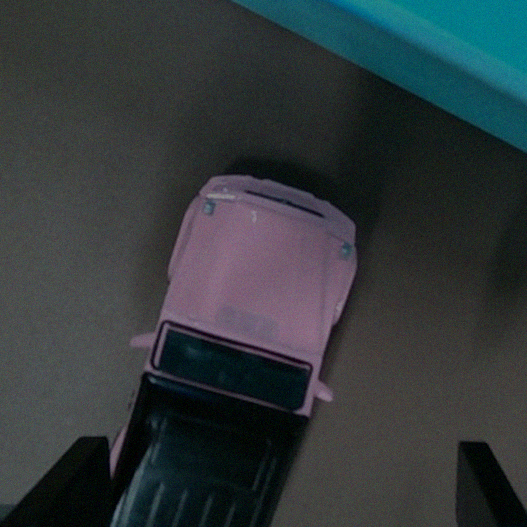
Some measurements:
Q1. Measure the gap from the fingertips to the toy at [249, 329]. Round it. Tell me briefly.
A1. Roughly 0.04 m.

